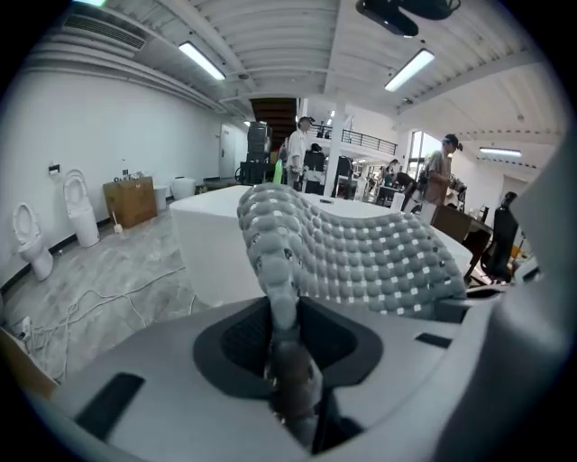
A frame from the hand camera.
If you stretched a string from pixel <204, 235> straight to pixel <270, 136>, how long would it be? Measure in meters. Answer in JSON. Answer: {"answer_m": 3.74}
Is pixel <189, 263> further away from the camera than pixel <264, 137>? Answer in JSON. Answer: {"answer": false}
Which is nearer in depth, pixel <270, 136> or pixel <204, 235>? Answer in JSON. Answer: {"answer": "pixel <204, 235>"}
